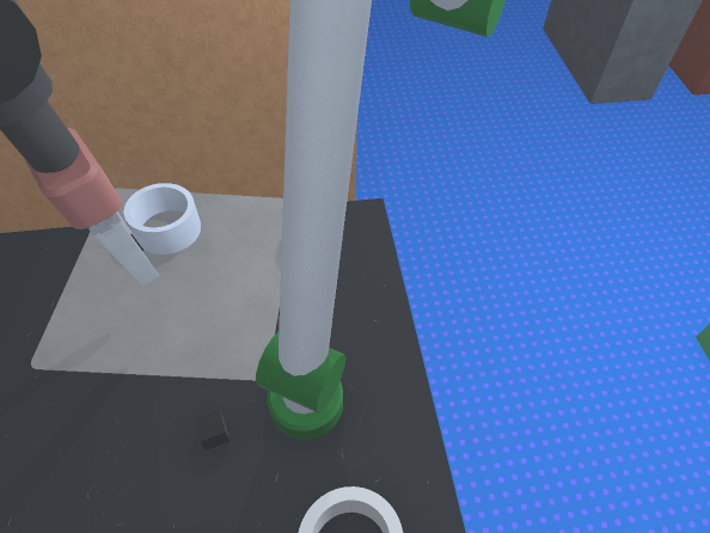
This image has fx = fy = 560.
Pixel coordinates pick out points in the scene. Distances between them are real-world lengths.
Q1. Between point column 18, row 59 and point column 72, row 146, how far is it?
A1. About 111 mm

Q2. Which of these is closer to the viewer: point column 368, row 114 or point column 18, row 59?
A2. Point column 18, row 59

Q3. need distance point column 650, row 86 to point column 368, row 114
A3. About 1255 mm

Q4. Tell me the distance between the camera and point column 72, row 146.
A4. About 509 mm

